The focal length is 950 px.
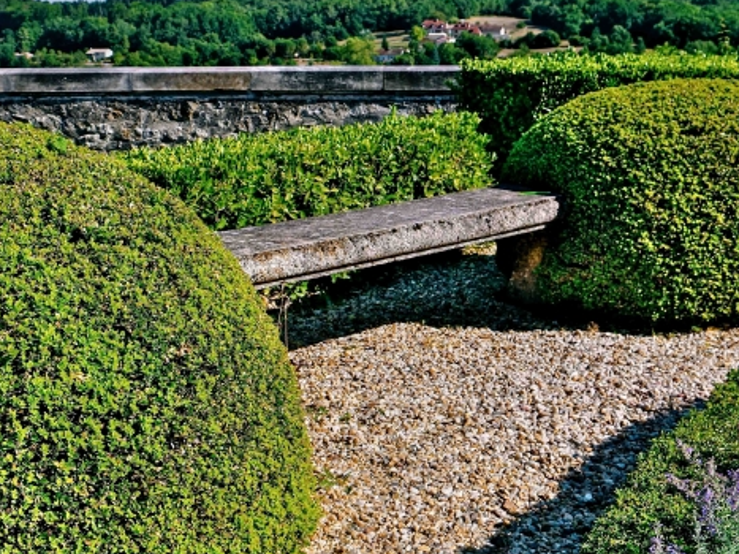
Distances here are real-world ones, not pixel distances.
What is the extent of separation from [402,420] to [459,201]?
1869 millimetres

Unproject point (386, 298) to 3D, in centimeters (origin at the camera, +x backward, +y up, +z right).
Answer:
(-684, -15, 13)

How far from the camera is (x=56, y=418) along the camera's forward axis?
280 cm

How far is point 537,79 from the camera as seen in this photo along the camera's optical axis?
28.4 ft

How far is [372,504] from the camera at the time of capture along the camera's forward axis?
416 cm

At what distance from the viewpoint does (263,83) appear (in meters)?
8.63

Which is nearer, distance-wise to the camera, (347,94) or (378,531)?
(378,531)

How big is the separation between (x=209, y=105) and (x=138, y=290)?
5.83 metres

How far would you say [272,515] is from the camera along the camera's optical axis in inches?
132

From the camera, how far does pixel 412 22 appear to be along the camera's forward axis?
46.5 ft

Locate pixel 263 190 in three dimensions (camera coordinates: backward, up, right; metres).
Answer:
(-6.32, 0.58, -0.71)

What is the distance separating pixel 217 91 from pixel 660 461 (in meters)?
6.01

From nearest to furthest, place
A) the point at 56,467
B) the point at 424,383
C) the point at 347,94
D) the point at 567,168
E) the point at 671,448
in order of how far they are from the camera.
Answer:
the point at 56,467, the point at 671,448, the point at 424,383, the point at 567,168, the point at 347,94

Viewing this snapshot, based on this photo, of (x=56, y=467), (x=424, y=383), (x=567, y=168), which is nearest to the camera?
(x=56, y=467)

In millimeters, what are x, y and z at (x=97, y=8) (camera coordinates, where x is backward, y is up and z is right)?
(-13278, 3769, -3823)

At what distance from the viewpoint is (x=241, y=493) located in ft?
10.5

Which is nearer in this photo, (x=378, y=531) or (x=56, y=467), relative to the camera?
(x=56, y=467)

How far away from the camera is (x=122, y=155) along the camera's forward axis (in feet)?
22.6

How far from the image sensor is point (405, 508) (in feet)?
13.6

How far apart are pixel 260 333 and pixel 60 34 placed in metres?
9.39

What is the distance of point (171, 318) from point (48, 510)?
0.68 meters

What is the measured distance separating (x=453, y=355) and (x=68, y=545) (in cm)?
315

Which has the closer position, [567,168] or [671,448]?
[671,448]
